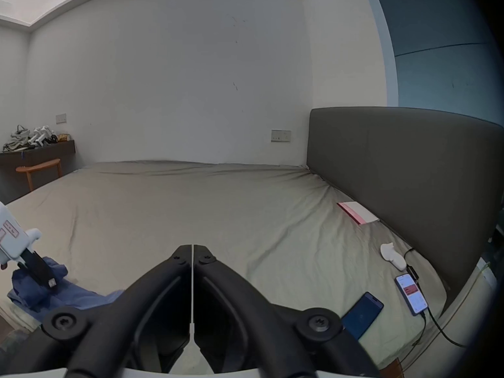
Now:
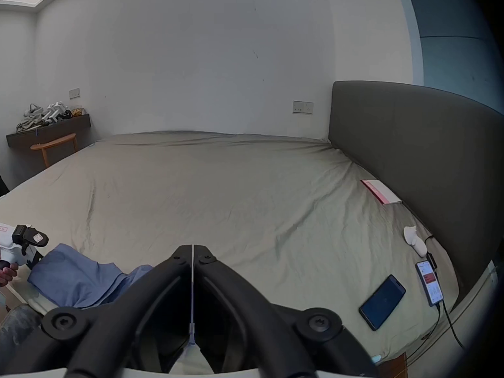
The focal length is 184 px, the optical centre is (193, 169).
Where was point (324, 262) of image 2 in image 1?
[296, 285]
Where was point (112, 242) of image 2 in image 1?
[92, 267]
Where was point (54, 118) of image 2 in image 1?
[39, 142]
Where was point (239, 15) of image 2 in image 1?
[221, 48]
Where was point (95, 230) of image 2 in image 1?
[77, 255]
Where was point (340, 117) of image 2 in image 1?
[317, 143]
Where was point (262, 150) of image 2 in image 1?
[240, 179]
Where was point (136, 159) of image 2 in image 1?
[118, 188]
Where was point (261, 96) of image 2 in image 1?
[240, 126]
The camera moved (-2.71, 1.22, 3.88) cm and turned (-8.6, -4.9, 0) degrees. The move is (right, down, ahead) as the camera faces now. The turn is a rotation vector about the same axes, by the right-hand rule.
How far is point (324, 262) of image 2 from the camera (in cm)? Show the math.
Match in image 1: (296, 285)
Lens distortion: too large to triangulate
Depth by eye ≈ 33.6 cm
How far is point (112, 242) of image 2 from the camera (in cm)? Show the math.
Match in image 1: (92, 267)
Lens distortion: too large to triangulate
Depth by eye ≈ 45.0 cm
